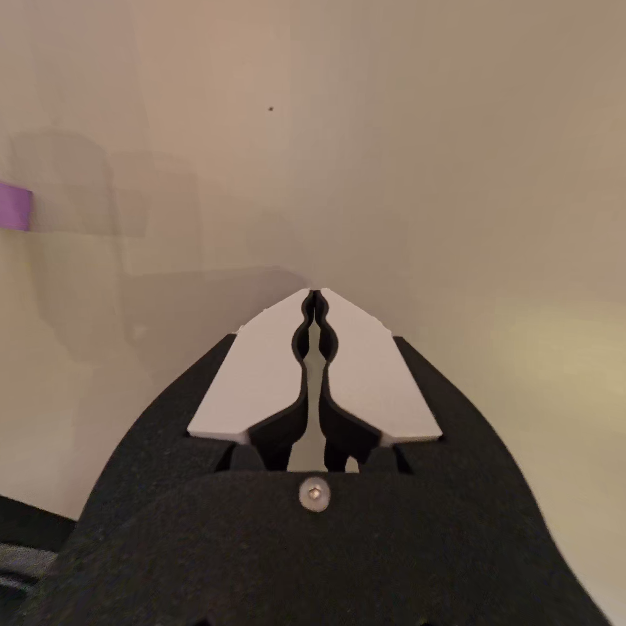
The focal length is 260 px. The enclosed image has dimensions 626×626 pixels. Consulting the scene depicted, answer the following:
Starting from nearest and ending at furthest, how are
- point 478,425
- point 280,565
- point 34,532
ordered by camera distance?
point 280,565, point 478,425, point 34,532

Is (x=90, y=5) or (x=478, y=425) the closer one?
(x=478, y=425)

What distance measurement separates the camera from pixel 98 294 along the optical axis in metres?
0.173

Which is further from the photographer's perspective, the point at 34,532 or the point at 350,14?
the point at 34,532

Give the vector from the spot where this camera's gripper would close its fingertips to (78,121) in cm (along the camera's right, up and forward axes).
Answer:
(-14.1, 10.5, 1.4)

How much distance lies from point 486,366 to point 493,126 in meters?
0.126

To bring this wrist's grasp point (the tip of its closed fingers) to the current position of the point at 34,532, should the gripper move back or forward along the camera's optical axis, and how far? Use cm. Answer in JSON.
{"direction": "forward", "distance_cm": 9.7}

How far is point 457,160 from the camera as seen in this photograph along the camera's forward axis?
0.449ft

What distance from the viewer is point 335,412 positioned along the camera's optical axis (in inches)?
2.70

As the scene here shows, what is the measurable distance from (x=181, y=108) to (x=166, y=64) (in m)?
0.024

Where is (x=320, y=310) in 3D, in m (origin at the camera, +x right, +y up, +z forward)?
(0.003, 0.001, 0.115)

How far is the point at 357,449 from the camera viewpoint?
69 millimetres

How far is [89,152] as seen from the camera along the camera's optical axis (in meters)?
0.160

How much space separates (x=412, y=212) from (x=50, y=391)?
0.890 ft

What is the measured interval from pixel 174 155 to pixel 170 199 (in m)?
0.025

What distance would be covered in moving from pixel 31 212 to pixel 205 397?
0.662 ft

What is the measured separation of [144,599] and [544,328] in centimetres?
18.7

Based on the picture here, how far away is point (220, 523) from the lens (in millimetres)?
45

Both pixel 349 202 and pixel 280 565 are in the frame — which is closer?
pixel 280 565

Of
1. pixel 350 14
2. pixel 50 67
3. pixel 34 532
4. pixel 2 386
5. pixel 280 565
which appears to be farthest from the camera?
pixel 34 532

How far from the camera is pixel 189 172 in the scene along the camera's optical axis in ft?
0.507

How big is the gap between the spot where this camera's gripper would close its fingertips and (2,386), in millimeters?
243

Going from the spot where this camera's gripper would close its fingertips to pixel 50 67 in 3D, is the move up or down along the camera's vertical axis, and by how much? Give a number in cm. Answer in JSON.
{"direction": "up", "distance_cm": 13.4}

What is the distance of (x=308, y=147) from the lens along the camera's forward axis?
0.475 ft

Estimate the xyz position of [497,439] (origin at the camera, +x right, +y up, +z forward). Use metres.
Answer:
(0.044, -0.030, 0.063)

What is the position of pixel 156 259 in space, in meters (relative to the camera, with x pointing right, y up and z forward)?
(-0.099, 0.034, 0.165)

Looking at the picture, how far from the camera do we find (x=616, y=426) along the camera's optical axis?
0.478 feet
